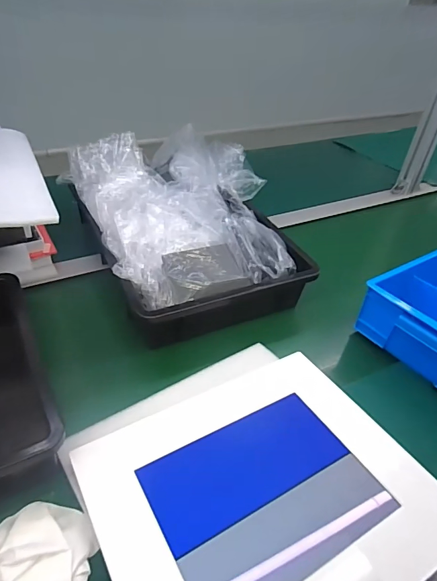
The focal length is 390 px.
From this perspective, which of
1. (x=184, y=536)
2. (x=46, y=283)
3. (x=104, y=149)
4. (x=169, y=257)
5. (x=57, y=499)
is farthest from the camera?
(x=104, y=149)

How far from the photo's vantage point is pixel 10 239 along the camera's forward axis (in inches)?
20.99

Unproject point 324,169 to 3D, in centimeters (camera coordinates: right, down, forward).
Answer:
(33.9, -38.9, 130.3)

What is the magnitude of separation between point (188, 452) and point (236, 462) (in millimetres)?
50

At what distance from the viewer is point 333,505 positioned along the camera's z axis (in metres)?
0.35

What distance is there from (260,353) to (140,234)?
0.771ft

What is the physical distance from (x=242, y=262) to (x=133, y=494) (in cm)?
33.9

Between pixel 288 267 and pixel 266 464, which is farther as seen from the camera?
pixel 288 267

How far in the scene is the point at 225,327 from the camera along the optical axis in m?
0.61

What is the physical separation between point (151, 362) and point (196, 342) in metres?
0.07

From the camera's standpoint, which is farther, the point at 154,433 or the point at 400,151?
the point at 400,151

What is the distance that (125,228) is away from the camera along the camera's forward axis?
0.55m

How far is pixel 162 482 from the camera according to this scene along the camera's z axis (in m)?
0.37

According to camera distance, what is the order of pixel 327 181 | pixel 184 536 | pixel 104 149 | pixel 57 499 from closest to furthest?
pixel 184 536 → pixel 57 499 → pixel 104 149 → pixel 327 181

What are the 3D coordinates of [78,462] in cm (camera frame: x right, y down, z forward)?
(-13.6, 16.7, 37.2)

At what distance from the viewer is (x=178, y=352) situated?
1.888ft

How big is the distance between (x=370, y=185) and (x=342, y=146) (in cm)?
15.2

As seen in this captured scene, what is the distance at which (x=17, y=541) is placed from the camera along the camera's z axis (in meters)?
0.32

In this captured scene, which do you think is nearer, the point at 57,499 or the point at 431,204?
the point at 57,499

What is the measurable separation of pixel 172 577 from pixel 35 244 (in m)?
0.51

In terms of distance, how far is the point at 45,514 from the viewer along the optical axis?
1.138 feet

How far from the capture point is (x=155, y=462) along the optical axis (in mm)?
386

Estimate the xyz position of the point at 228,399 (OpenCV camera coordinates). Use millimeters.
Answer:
(11, 125, 450)
